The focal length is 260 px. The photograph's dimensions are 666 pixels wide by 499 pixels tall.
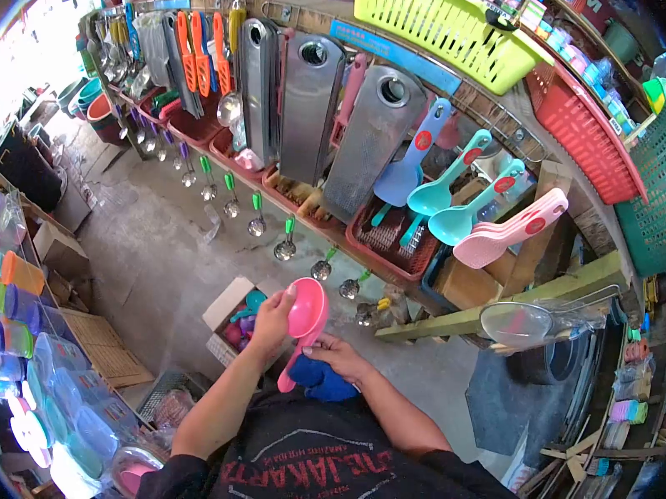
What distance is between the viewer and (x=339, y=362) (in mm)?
392

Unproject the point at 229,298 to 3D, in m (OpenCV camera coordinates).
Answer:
(-0.472, 0.223, 1.093)

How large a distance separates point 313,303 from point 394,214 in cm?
46.4

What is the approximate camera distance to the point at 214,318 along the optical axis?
1.066m

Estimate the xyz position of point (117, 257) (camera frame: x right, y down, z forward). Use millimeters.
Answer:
(-1300, 46, 1144)

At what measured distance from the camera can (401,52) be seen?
0.223 meters

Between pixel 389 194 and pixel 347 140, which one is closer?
pixel 347 140

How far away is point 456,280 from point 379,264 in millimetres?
223

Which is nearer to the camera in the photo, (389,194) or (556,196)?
(556,196)

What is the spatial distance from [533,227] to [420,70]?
0.226m

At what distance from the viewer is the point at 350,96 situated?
0.307 meters

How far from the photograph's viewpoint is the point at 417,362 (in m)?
1.345

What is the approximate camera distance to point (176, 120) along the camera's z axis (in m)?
0.720

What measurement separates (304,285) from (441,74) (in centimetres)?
36.2

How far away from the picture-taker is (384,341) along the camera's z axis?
51.78 inches

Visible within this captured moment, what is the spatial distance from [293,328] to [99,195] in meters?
1.811

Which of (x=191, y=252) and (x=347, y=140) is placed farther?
(x=191, y=252)

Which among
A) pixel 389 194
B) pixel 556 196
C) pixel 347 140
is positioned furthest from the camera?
pixel 389 194

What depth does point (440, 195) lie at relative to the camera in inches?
14.07

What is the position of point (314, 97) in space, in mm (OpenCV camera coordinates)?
(-26, -224, 329)

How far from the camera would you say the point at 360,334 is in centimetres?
132.5

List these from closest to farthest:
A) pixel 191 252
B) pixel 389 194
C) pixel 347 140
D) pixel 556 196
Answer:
pixel 556 196
pixel 347 140
pixel 389 194
pixel 191 252

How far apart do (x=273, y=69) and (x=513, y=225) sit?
40.3cm
